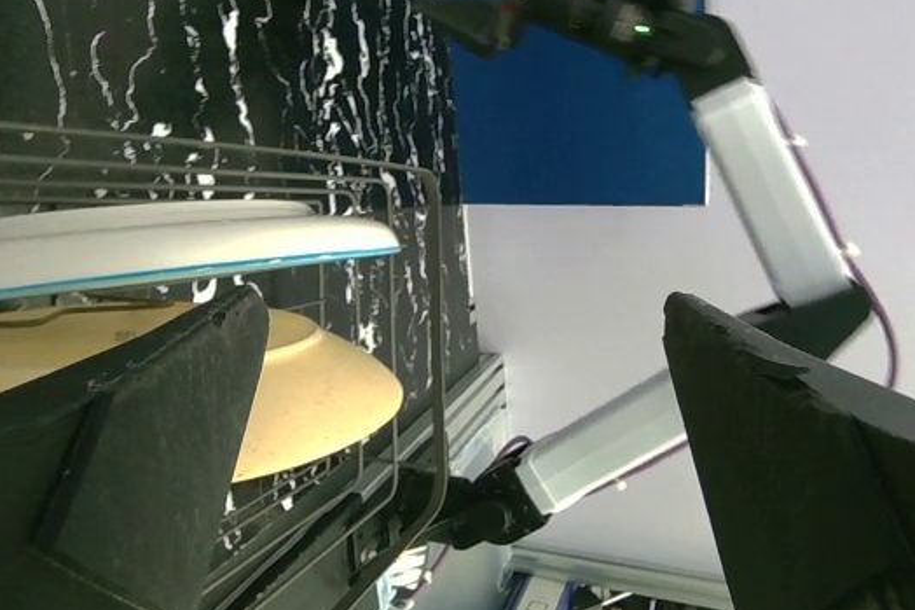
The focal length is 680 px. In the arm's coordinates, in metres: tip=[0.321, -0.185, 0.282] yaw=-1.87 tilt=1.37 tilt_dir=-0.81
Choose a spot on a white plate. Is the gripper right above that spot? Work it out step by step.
White plate: pixel (168, 252)
Going straight down, the gripper lands at: (169, 294)
Offset right in the picture ~ -0.002 m
Offset up in the picture ~ 0.011 m
Picture right, in the arm's axes = (cos(yaw), sin(yaw)) = (cos(-1.87), sin(-1.87)) = (-0.295, -0.956)
Picture up, in the arm's axes = (-sin(yaw), cos(yaw)) = (0.956, -0.295)
Move = offset right * picture right + offset up * picture up = -0.002 * (-0.295, -0.956) + 0.011 * (0.956, -0.295) = (0.011, -0.001) m
New position = tip + move = (0.321, -0.185) + (0.011, -0.001) = (0.332, -0.186) m
Length of the move = sqrt(0.011**2 + (-0.001)**2) = 0.011 m
Lined up (within 0.02 m)? 0.011 < 0.02, so yes
